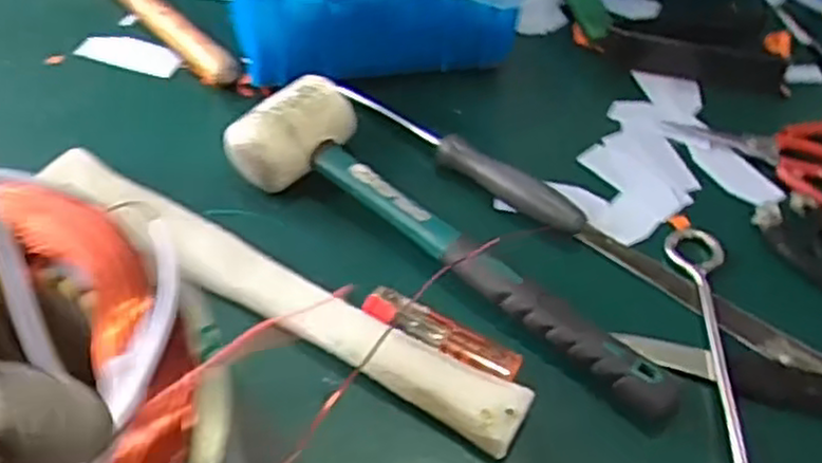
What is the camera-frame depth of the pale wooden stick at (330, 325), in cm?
41.4
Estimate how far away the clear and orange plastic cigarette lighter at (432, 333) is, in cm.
41.3
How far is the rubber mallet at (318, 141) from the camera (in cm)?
42.8
